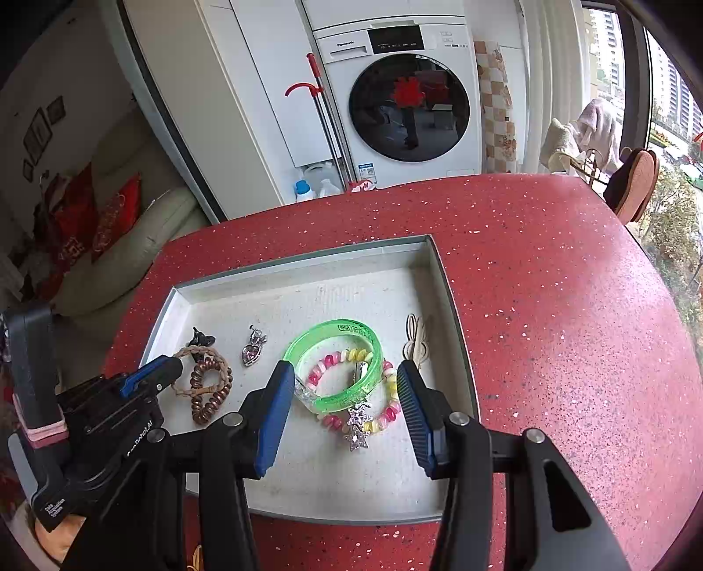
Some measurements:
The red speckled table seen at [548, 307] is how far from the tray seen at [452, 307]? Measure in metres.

0.104 m.

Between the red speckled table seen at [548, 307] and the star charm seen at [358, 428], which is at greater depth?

The red speckled table.

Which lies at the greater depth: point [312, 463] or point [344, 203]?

Point [344, 203].

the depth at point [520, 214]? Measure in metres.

0.263 m.

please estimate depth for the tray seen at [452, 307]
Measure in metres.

0.177 m.

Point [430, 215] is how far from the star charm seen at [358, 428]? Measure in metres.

0.246 m.

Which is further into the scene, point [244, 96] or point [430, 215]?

Point [244, 96].

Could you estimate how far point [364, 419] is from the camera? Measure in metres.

0.166 m.

